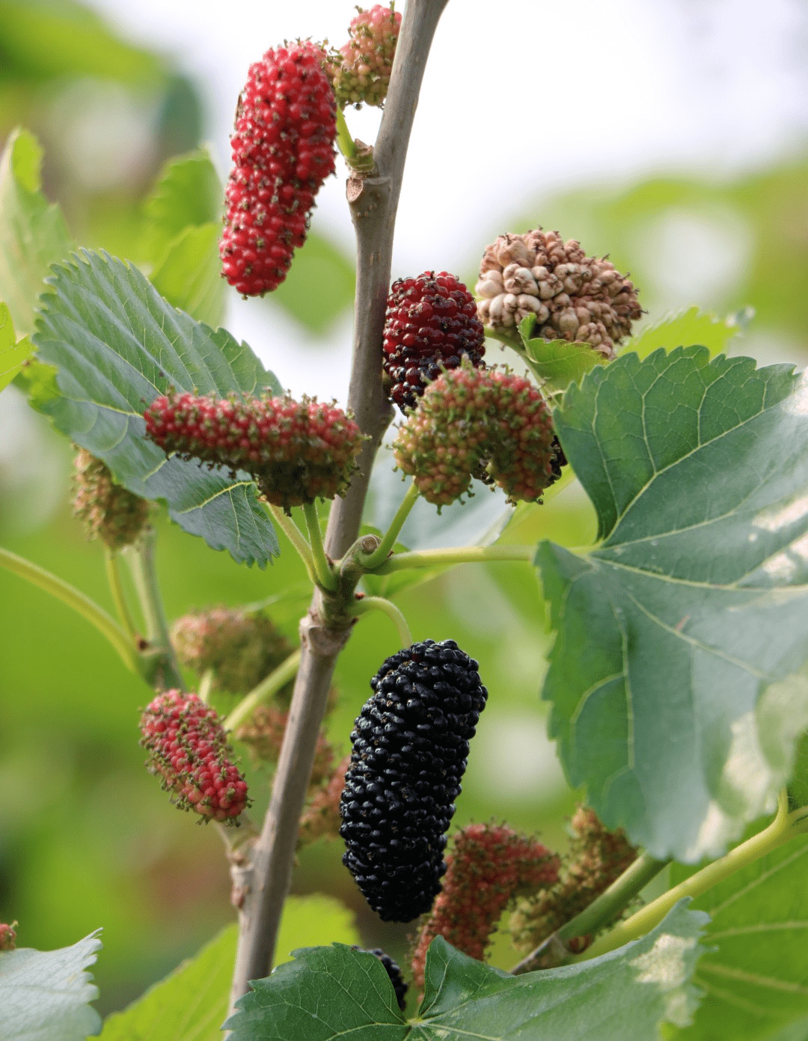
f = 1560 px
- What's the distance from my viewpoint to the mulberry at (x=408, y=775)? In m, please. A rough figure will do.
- Around 0.16 metres.
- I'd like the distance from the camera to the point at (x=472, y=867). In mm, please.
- The camera is 183 millimetres from the point at (x=472, y=867).
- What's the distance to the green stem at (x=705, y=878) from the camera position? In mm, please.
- 171 millimetres.
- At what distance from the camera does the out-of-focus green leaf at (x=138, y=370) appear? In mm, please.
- It's roughly 162 millimetres from the lens.
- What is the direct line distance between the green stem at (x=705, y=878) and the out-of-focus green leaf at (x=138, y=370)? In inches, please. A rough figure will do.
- I get 3 inches.
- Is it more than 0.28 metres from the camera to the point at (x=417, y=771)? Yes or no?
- no
